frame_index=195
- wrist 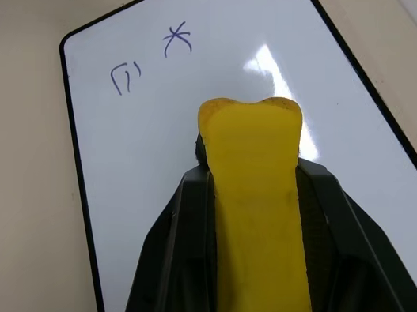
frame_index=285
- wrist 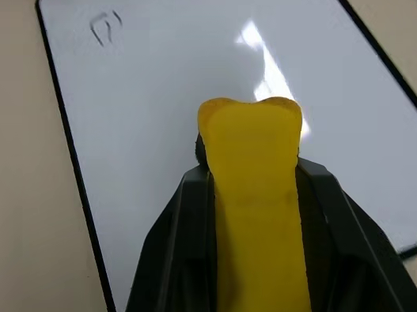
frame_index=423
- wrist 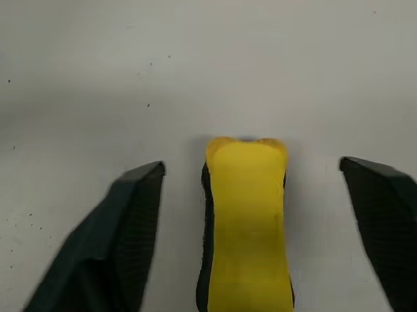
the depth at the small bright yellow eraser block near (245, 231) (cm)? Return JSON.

{"estimate_cm": 12.5}

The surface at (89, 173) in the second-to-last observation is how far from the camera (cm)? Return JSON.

{"estimate_cm": 20.9}

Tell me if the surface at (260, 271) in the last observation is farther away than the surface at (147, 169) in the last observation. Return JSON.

{"estimate": true}

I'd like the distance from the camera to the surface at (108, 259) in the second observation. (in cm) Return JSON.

{"estimate_cm": 19.2}

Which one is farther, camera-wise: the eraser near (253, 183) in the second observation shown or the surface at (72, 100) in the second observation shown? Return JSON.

{"estimate": "surface at (72, 100) in the second observation shown"}

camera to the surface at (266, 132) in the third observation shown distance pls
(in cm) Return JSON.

{"estimate_cm": 16.1}

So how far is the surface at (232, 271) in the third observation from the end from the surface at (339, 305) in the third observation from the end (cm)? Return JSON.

{"estimate_cm": 2.6}

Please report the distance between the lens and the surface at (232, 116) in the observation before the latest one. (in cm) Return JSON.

{"estimate_cm": 9.4}

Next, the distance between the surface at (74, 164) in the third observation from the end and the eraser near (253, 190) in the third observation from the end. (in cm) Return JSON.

{"estimate_cm": 17.8}

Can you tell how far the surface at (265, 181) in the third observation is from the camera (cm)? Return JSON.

{"estimate_cm": 13.2}

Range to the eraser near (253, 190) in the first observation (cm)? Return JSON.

{"estimate_cm": 8.5}

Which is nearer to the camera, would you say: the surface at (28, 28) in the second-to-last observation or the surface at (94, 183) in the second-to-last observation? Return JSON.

{"estimate": "surface at (94, 183) in the second-to-last observation"}

